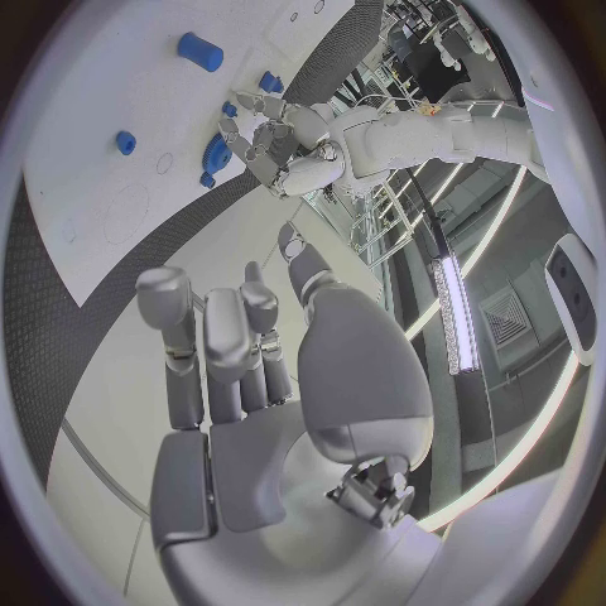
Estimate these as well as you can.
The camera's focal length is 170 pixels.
sensor-to-surface at x=413, y=284 distance: 205.7 centimetres
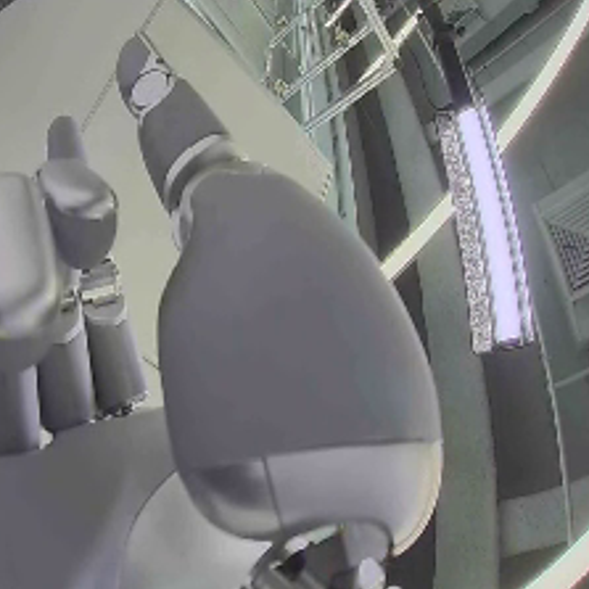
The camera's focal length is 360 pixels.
sensor-to-surface at x=379, y=125 distance: 261.7 centimetres
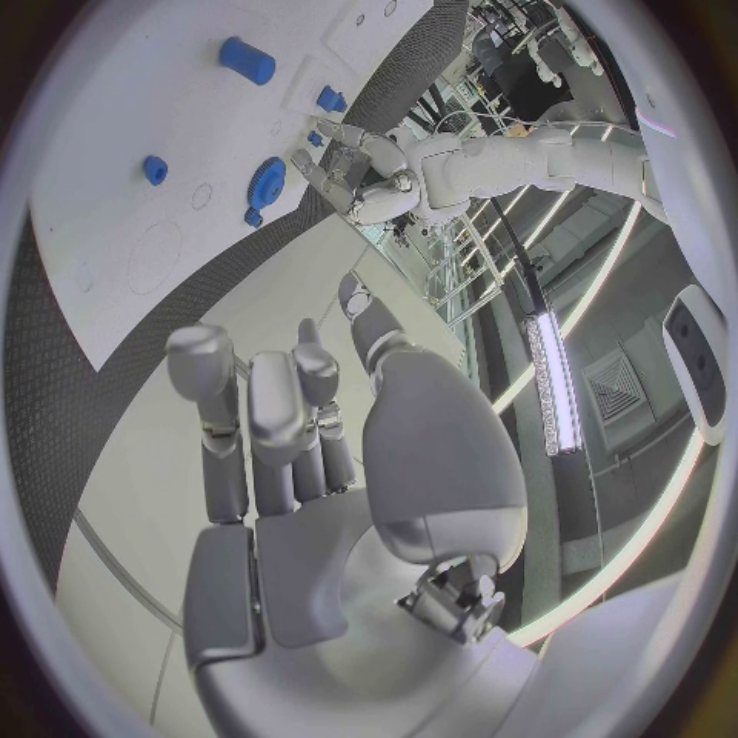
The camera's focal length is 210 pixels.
sensor-to-surface at x=405, y=302 distance: 115.2 centimetres
